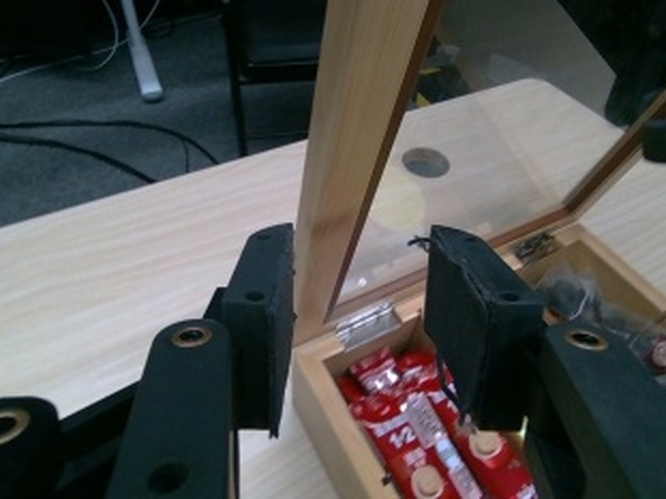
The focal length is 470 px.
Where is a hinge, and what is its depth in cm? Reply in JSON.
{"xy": [375, 322], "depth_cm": 27.4}
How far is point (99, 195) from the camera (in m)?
1.33
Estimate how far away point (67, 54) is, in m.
1.75
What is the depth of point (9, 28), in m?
1.56
